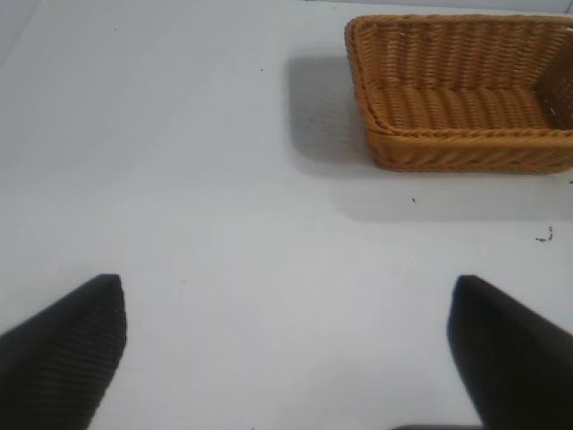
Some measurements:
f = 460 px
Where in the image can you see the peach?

No peach in view.

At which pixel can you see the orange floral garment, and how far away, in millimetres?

No orange floral garment visible.

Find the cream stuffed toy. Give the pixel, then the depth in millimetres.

Can't see any cream stuffed toy.

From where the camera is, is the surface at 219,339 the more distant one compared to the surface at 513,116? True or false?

False.

